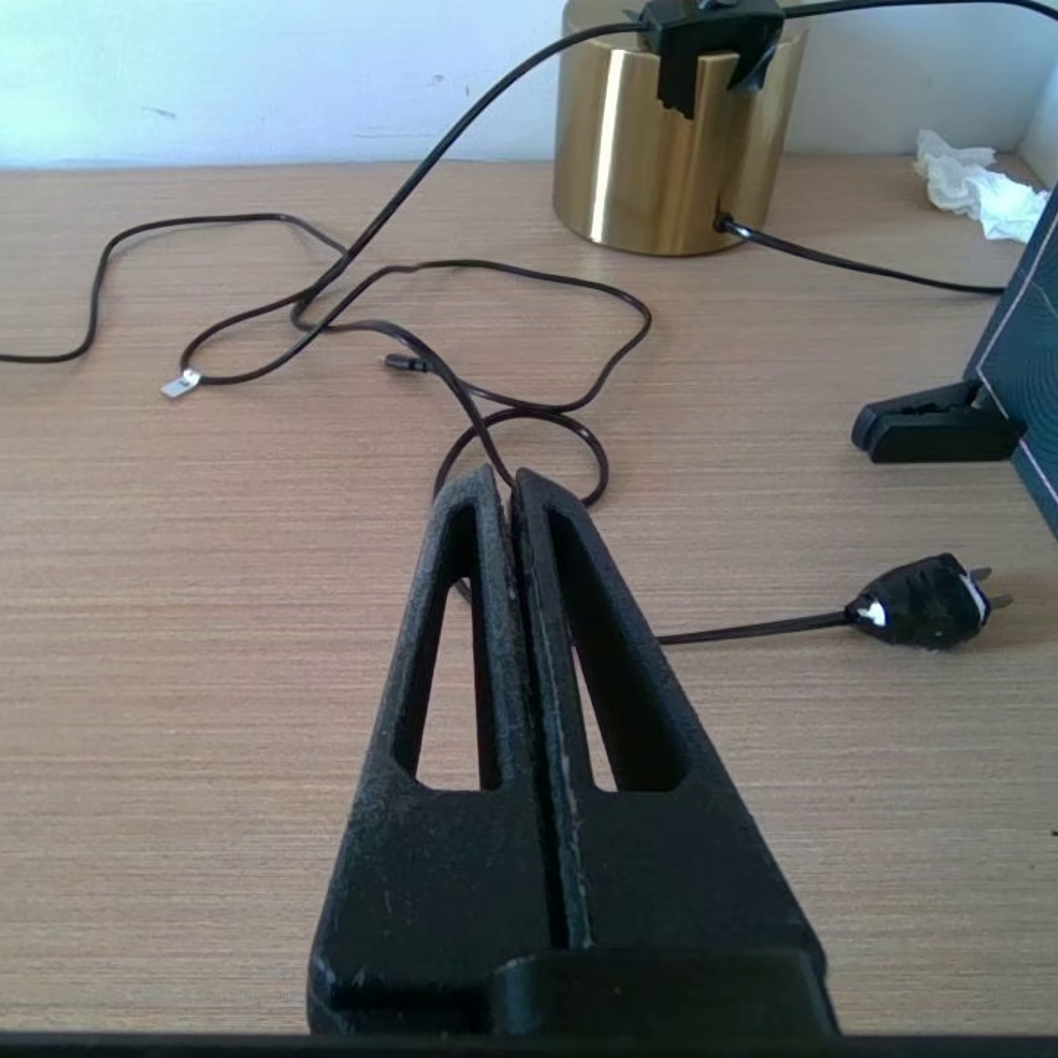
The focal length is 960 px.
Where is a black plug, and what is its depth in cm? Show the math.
Position in the image: (922, 607)
Endpoints: (913, 563), (942, 648)
Size in pixels = √((942 − 913)² + (648 − 563)²) = 90 px
Physical size ≈ 3.1 cm
Distance from the camera = focal length × physical size ÷ size in pixels = 960 × 3.1 ÷ 90 = 33.1 cm
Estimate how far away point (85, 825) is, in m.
0.296
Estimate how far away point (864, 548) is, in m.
0.368
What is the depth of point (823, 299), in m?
0.476
